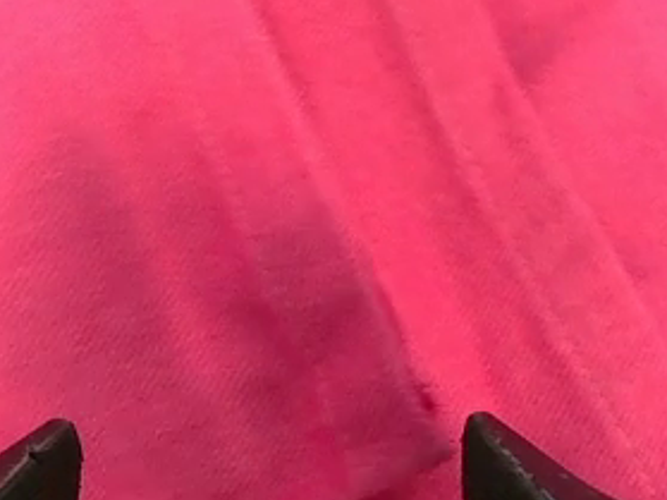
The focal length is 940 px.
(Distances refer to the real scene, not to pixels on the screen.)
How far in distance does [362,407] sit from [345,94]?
0.064 meters

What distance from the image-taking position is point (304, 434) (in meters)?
0.172

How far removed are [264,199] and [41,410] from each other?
0.059 metres

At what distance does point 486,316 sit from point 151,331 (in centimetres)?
6.4

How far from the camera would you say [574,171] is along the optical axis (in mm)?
191

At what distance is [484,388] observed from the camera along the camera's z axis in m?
0.175

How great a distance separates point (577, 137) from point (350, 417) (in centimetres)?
7.3

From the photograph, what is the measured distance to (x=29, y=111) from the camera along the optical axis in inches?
7.45

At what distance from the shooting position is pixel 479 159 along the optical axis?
0.186 m

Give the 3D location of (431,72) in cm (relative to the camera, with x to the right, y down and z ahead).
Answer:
(1.9, -3.5, 19.1)

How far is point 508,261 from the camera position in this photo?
0.180m

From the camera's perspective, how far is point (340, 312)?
0.173 metres

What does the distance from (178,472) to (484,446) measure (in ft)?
0.211

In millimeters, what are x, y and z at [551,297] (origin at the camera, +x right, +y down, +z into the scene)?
(41, 9, 178)

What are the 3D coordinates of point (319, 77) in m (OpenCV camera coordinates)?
(-0.003, -0.034, 0.192)

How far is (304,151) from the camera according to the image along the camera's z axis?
6.99 inches

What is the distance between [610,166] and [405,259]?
0.046 metres

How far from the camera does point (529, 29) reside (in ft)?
0.651
